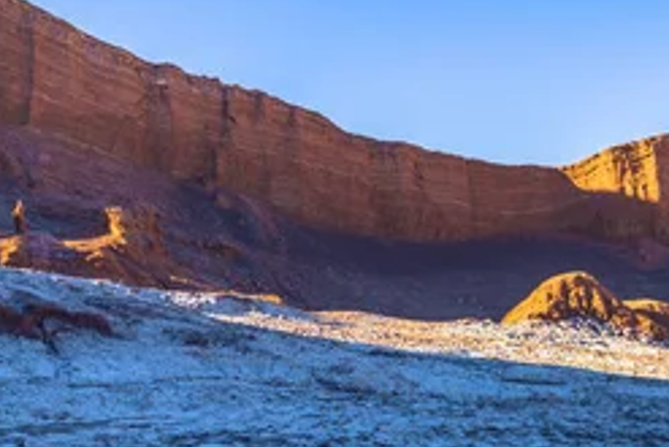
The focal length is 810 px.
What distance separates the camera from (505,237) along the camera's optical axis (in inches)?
1670

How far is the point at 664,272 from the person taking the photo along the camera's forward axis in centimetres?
3931

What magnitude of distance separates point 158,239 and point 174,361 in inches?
575

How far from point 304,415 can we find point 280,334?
4670 mm

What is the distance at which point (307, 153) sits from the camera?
38754 mm

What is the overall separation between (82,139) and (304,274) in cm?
1058

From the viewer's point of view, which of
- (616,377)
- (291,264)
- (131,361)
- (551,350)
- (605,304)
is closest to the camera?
(131,361)

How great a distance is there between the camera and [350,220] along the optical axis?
39435 mm

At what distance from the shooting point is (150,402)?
8.78 meters

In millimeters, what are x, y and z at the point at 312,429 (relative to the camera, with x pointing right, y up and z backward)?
(-201, -2056, -7970)

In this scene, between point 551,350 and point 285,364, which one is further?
point 551,350

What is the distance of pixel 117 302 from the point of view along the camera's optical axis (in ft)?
43.0

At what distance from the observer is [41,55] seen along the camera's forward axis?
33.0 metres

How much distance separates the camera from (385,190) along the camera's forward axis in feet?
132

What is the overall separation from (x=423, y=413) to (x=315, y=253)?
89.6ft

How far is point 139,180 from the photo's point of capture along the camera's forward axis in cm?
3389

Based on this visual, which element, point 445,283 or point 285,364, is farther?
point 445,283

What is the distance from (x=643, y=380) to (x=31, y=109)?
87.9 feet

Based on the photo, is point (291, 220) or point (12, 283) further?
point (291, 220)

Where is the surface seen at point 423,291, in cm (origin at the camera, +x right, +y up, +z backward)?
(403, -305, -3550)

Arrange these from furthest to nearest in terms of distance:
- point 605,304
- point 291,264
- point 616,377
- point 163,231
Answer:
point 291,264
point 163,231
point 605,304
point 616,377

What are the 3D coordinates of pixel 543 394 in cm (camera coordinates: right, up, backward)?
(292, -239, -1097)

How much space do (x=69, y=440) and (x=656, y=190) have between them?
39390mm
